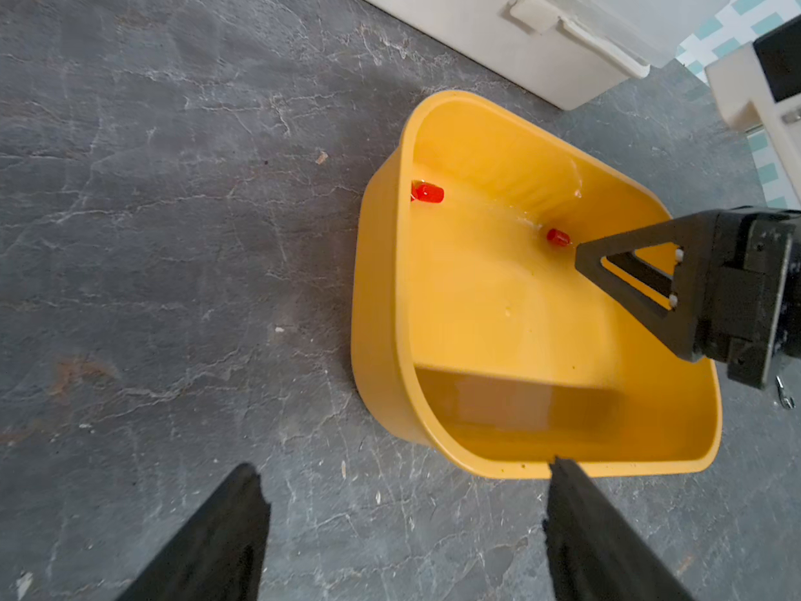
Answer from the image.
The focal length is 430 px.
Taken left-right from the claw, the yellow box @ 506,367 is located 2.6 in to the right.
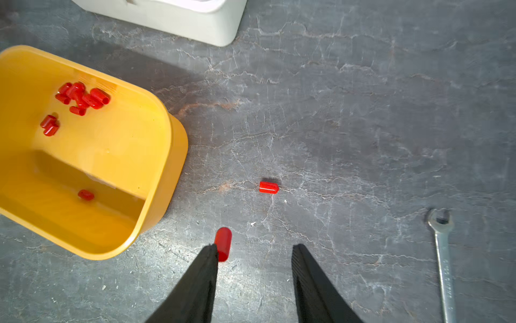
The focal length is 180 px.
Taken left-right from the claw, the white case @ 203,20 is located 2.3 in to the left.
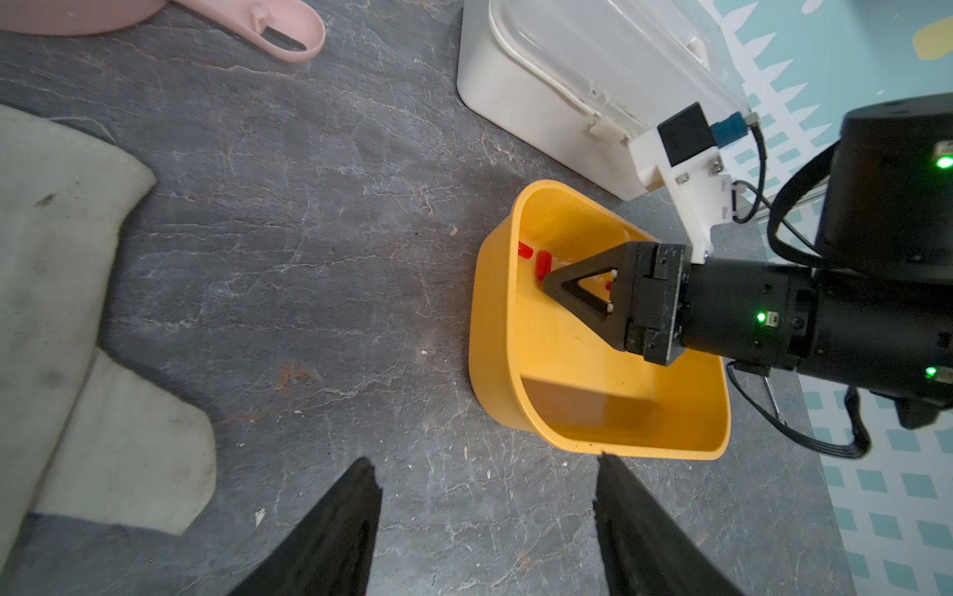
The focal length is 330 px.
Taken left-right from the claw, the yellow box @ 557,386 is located 2.4 in to the right.
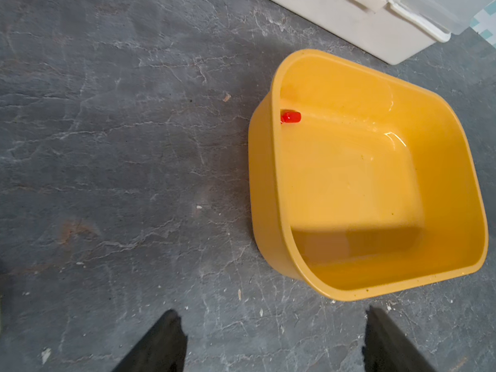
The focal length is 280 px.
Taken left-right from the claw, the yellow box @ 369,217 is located 4.0 in to the right.
